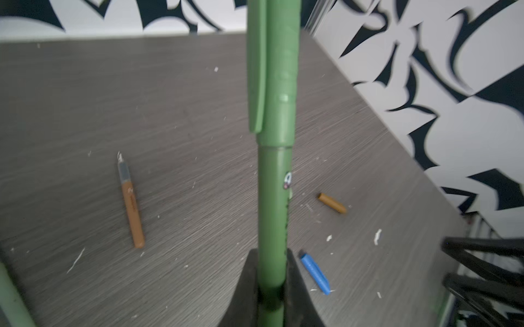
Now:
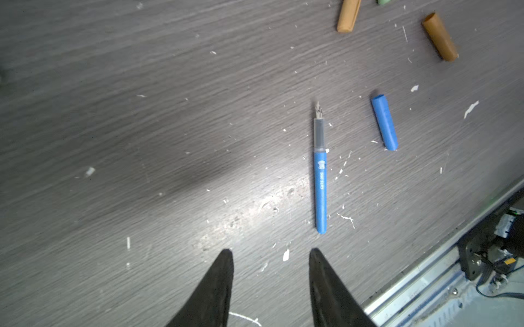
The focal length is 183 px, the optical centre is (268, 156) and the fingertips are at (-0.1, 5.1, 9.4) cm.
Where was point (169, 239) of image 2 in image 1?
out of view
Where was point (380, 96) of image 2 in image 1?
[305, 254]
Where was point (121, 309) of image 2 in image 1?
out of view
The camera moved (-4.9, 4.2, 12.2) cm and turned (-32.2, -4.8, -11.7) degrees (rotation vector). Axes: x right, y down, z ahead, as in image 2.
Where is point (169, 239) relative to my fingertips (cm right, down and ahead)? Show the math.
In image 1: out of view, so can't triangulate
Depth by eye ≈ 15.3 cm
Right of the camera ≈ -8.3 cm
Down from the camera ≈ 6.6 cm
From the fingertips = (right, down, depth) − fingertips = (-8.3, 6.6, 15.3) − (-0.1, 5.1, 9.4) = (-8.2, 1.5, 5.9) cm
Is that point where the fingertips would close? no
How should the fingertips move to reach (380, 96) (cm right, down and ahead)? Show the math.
In image 1: (305, 254)
Lens distortion: small
With the camera's turn undone = (305, 254) rotated by (32.2, 4.8, 11.7) degrees = (307, 150)
Disparity in x = 307 − 380 = -73 px
Pixels from centre = 307 − 268 = 39 px
Depth = (focal length × move right − pixels from centre × move ahead) ÷ disparity = (183 × (-4.9) − 39 × 12.2) ÷ (-73) = (-896.7 − 475.8) ÷ (-73) = -1372.5 ÷ (-73) = 18.8 cm
Right of the camera ≈ 11.5 cm
Down from the camera ≈ -5.7 cm
From the fingertips = (right, down, depth) − fingertips = (11.5, -5.7, 18.8) − (-0.1, 5.1, 9.4) = (11.6, -10.8, 9.4) cm
Is that point where the fingertips would close? no
